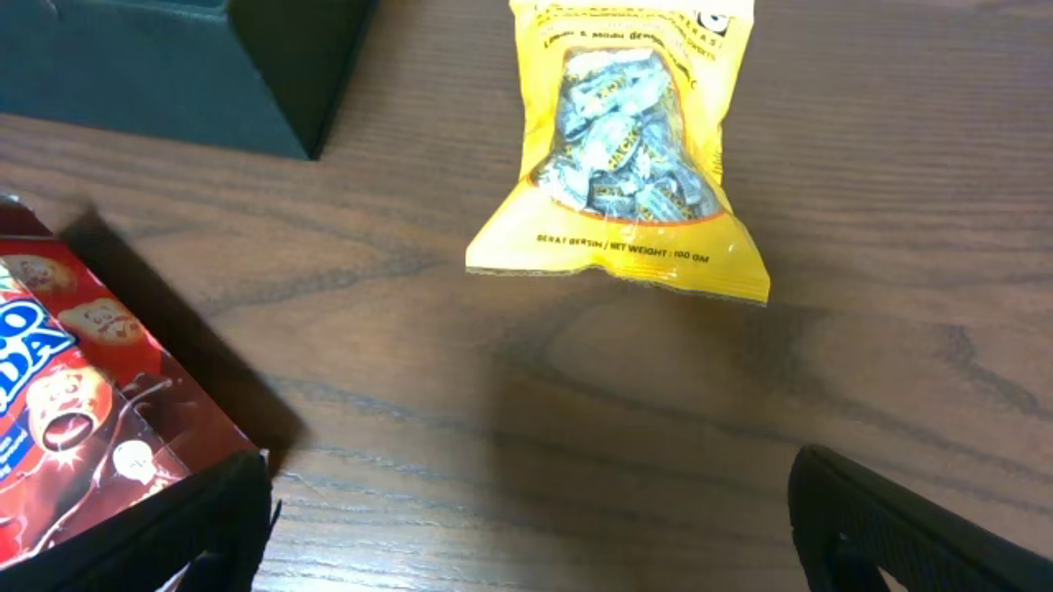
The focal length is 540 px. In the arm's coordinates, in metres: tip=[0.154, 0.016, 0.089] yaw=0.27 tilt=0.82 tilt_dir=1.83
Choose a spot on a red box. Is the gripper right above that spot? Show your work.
Red box: at (74, 410)
Going straight down, the gripper lands at: (518, 501)
Offset right in the image ≈ -0.131 m
Offset up in the image ≈ 0.023 m
Image right, in the arm's axes = (cos(yaw), sin(yaw)) = (cos(0.27), sin(0.27)) = (0.964, 0.267)
Image up, in the arm's axes = (-sin(yaw), cos(yaw)) = (-0.267, 0.964)
Move = offset right × image right + offset up × image up = -0.131 × (0.964, 0.267) + 0.023 × (-0.267, 0.964) = (-0.132, -0.013) m
New position = tip + move = (0.154, 0.016) + (-0.132, -0.013) = (0.022, 0.003) m
Length of the move = √((-0.132)² + (-0.013)²) = 0.133 m
Lined up (within 0.02 m)? 0.133 ≥ 0.02, so no
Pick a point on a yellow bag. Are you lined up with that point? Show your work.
Yellow bag: at (627, 157)
Going straight down, the gripper lands at: (518, 501)
Offset right in the image ≈ 0.041 m
Offset up in the image ≈ 0.121 m
Image right, in the arm's axes = (cos(yaw), sin(yaw)) = (cos(0.27), sin(0.27)) = (0.964, 0.267)
Image up, in the arm's axes = (-sin(yaw), cos(yaw)) = (-0.267, 0.964)
Move = offset right × image right + offset up × image up = 0.041 × (0.964, 0.267) + 0.121 × (-0.267, 0.964) = (0.007, 0.128) m
New position = tip + move = (0.154, 0.016) + (0.007, 0.128) = (0.161, 0.144) m
Length of the move = √(0.007² + 0.128²) = 0.128 m
Lined up (within 0.02 m)? 0.128 ≥ 0.02, so no
